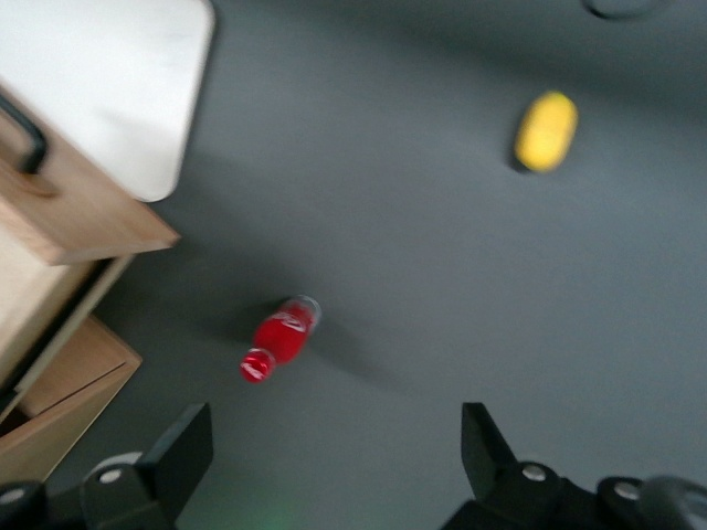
distance from camera to pixel x=682, y=289: 53.8 cm
camera range to pixel x=587, y=177: 52.4 cm
estimated 3D distance, pixel x=270, y=131 to pixel x=463, y=315: 34.9 cm
camera range to pixel x=69, y=154: 37.0 cm
z offset pixel x=312, y=169 from pixel x=475, y=414: 42.3 cm
camera depth of pixel x=463, y=315: 56.8 cm
